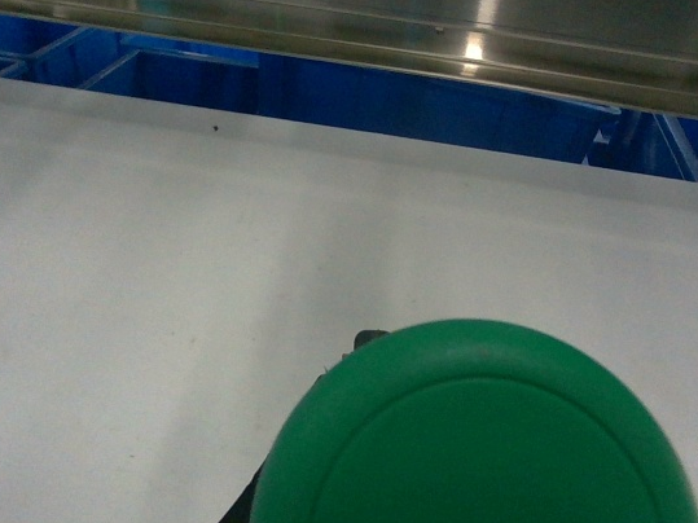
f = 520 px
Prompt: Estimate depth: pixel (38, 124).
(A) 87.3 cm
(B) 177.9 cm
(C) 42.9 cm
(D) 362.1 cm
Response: (C) 42.9 cm

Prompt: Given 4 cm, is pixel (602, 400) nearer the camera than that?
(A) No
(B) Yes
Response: (A) No

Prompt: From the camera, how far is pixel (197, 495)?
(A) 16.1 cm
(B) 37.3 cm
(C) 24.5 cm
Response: (C) 24.5 cm

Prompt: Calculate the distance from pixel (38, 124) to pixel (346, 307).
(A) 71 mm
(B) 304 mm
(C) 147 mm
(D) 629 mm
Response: (B) 304 mm

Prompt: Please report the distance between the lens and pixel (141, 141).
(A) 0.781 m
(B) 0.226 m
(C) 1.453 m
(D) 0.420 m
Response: (D) 0.420 m

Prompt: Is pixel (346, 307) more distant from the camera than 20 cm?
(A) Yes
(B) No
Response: (A) Yes

